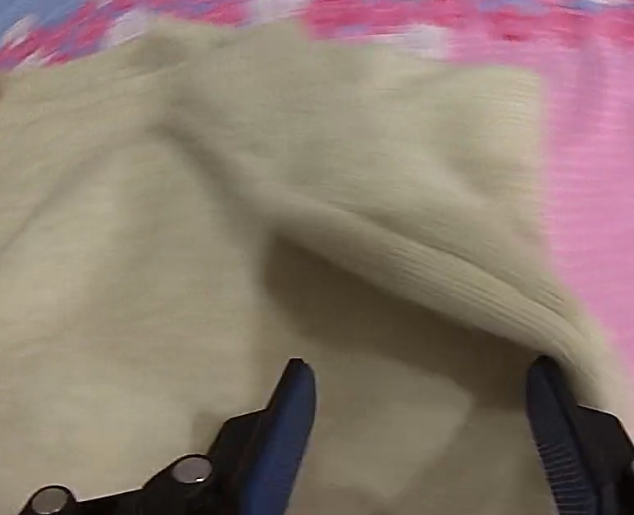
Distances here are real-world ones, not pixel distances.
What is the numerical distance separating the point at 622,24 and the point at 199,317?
26.6 cm

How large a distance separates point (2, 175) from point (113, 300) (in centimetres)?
14.1

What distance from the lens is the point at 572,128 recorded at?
8.34 inches

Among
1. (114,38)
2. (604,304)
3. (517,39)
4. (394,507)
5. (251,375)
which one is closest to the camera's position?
(394,507)

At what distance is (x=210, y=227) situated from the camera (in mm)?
182

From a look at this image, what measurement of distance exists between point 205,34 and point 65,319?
0.534ft

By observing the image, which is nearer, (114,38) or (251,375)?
(251,375)

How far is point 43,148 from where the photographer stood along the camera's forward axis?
0.248 m

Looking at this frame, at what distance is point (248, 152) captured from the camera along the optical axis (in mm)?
187

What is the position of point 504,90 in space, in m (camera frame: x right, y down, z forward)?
(0.073, -0.067, 0.186)

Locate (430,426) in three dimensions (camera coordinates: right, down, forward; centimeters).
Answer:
(3.1, 4.9, 13.8)

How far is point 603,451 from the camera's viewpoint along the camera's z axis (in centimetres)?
7.2

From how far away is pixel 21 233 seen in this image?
0.659 feet

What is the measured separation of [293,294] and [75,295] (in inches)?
3.53

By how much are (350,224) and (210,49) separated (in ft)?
0.476

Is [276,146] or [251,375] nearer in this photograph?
[251,375]

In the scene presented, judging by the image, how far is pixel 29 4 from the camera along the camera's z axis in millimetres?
353

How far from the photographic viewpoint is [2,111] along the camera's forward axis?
0.942ft

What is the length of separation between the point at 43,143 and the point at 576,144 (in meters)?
0.277

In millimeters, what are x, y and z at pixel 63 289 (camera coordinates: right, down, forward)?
(-101, 13, 184)

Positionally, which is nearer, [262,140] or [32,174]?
[262,140]

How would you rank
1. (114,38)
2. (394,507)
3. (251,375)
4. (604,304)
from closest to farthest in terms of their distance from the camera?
(394,507), (251,375), (604,304), (114,38)

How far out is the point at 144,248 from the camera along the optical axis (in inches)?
7.36
